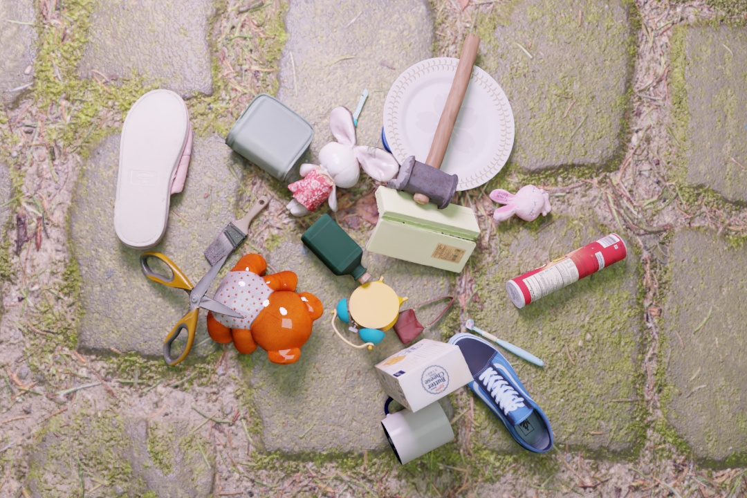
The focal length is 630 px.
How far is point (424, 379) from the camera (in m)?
0.972
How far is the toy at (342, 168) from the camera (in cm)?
106.7
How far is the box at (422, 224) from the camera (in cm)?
107.8
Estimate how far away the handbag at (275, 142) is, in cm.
107.8
